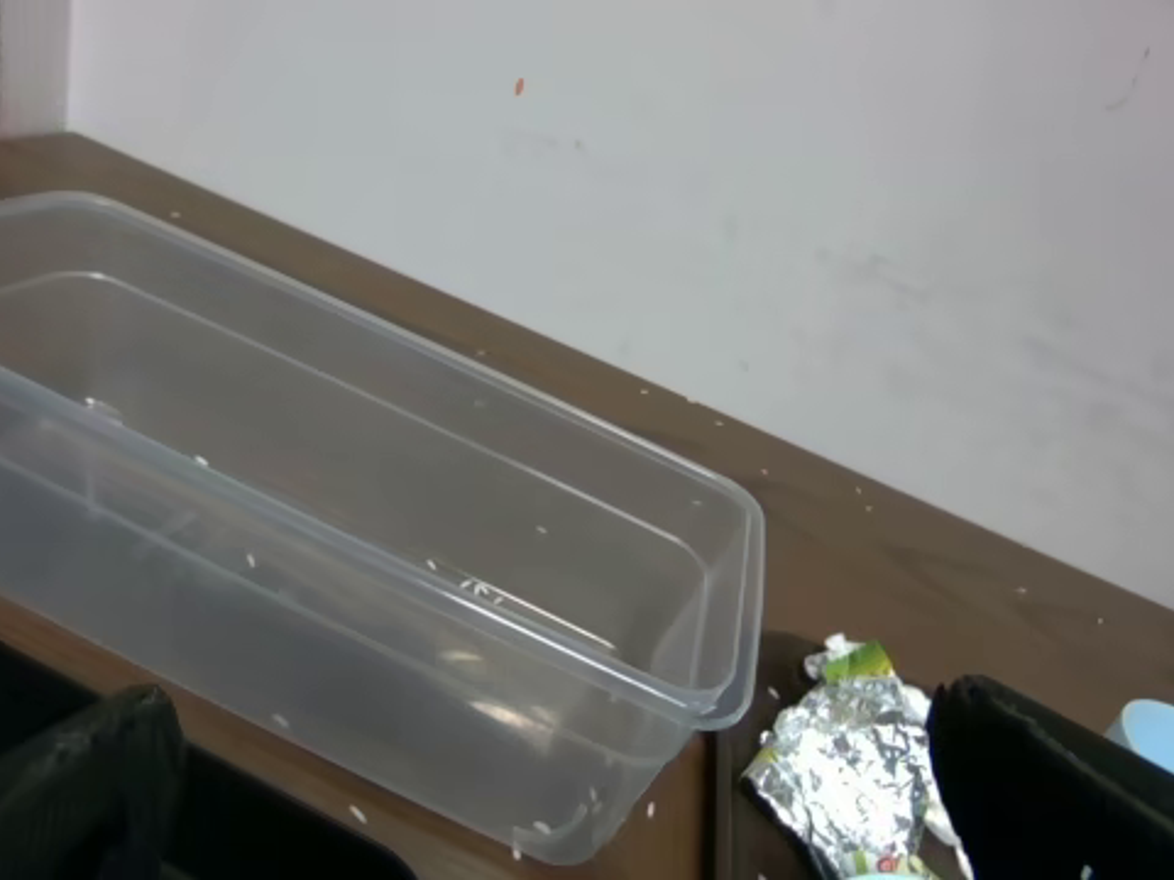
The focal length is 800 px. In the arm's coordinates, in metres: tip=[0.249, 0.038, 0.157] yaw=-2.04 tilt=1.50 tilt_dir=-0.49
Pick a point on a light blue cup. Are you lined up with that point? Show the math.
Light blue cup: pixel (1158, 732)
Going straight down, the gripper lands: below the image
Gap right in the image ≈ 0.280 m
Gap up in the image ≈ 0.142 m
Image right, in the arm's axes = (cos(yaw), sin(yaw)) = (cos(-2.04), sin(-2.04)) = (-0.452, -0.892)
Image up, in the arm's axes = (-sin(yaw), cos(yaw)) = (0.892, -0.452)
Move = gap right × image right + gap up × image up = 0.280 × (-0.452, -0.892) + 0.142 × (0.892, -0.452) = (0.000, -0.314) m
Goal = tip + move = (0.249, 0.038) + (0.000, -0.314) = (0.249, -0.276) m
Distance to move = √(0.000² + (-0.314)²) = 0.314 m
Lined up (within 0.02 m)? 0.314 ≥ 0.02, so no
